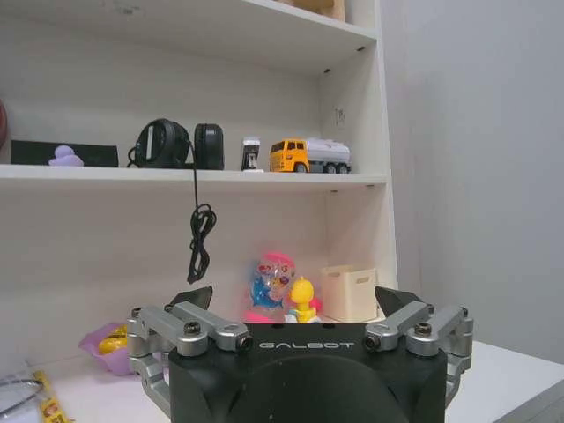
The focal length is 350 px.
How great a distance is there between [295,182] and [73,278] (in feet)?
1.610

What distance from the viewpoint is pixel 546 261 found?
86.1cm

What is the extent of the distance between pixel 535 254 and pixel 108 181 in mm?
1004

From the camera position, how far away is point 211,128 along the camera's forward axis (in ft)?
2.065

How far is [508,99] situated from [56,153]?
1.053m

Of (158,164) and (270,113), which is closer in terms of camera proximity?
(158,164)

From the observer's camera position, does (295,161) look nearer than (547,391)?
No

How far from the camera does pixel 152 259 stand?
2.527 ft

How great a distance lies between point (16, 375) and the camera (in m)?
0.548

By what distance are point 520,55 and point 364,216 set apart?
58.3cm

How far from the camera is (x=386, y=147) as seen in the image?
32.85 inches

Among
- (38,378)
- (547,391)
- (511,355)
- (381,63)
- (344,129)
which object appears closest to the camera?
(547,391)

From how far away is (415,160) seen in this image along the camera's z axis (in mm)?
1166

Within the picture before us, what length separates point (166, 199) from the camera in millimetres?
788

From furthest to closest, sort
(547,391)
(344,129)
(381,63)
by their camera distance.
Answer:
(344,129), (381,63), (547,391)

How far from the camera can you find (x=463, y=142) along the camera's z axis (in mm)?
1019

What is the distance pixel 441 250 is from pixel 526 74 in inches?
21.24

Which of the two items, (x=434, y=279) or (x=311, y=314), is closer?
(x=311, y=314)

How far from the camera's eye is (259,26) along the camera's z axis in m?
0.735

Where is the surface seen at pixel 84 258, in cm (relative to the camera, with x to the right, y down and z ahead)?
(-39.8, 9.0, 70.4)

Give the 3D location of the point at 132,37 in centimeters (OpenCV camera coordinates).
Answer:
(-31.7, -38.7, 74.5)

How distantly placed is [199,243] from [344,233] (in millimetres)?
496

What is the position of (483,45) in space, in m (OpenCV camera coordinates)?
(0.575, -0.475, 0.957)
